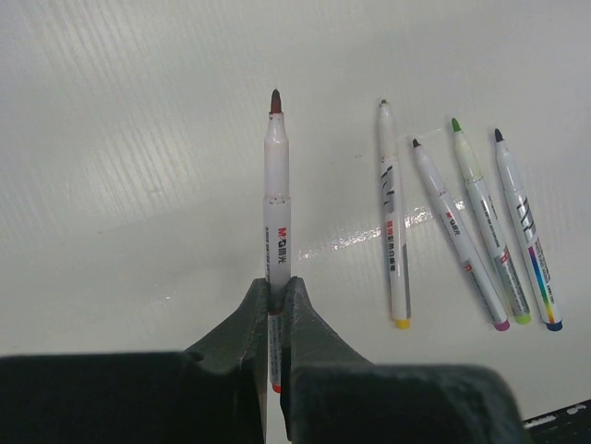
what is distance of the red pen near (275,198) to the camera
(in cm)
12.0 centimetres

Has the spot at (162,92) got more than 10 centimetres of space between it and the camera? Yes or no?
yes

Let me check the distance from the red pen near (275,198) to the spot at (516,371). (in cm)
22.1 centimetres

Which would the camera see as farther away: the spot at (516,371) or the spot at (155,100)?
the spot at (516,371)

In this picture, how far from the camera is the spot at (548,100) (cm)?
19.3 centimetres

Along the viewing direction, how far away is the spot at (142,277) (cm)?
19.6 centimetres

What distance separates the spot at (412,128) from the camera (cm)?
18.9 centimetres

